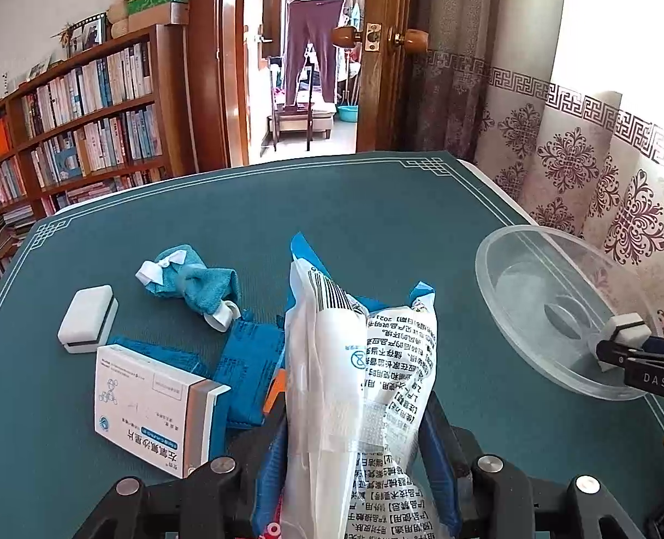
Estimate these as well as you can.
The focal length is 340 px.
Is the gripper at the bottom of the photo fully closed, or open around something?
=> Open around something
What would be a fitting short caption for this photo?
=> Gripper holding a printed packet over a cluttered table
Does the bowl at pixel (x=527, y=279) sit beyond the 9 in mark from the camera?
=> yep
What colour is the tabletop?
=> Dark green
delta depth the green table at pixel (x=385, y=202) vs the white medicine box at pixel (x=150, y=409)?
=> 10.2 in
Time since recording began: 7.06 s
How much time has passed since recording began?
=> 7.06 s
Guess how far pixel (x=215, y=119) is from the lens.
=> 48.5 in
